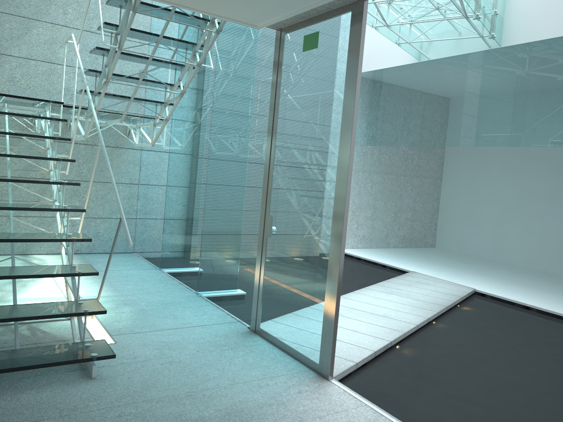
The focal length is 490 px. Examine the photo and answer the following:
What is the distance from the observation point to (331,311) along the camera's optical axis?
264 cm

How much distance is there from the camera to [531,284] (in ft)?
19.5

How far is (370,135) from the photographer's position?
6.89m

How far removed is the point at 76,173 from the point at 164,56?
62.9 inches

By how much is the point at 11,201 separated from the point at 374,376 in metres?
2.59

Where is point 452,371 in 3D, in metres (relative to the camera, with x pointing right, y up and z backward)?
(1.08, -1.12, -3.08)

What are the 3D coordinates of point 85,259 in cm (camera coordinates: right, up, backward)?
(-206, -69, -513)

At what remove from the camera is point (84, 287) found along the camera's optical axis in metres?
4.05

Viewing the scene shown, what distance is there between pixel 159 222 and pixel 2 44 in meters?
2.34

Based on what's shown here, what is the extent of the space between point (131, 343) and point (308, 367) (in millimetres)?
1063

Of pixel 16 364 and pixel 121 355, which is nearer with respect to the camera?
pixel 16 364

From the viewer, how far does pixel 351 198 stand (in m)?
7.51

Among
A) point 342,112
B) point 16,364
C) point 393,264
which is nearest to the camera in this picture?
point 16,364

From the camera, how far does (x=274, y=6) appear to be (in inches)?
105

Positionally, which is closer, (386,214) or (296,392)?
(296,392)

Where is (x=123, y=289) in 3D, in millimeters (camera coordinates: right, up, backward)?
(-1320, -803, -4084)

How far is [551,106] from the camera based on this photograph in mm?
4779

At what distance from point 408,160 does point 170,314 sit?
5.61 meters

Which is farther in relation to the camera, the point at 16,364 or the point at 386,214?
the point at 386,214

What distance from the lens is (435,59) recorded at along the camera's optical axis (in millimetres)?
5996

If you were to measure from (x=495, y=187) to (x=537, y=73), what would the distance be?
3.16m

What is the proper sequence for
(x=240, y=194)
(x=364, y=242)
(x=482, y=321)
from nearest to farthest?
1. (x=240, y=194)
2. (x=482, y=321)
3. (x=364, y=242)

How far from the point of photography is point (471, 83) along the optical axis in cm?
555
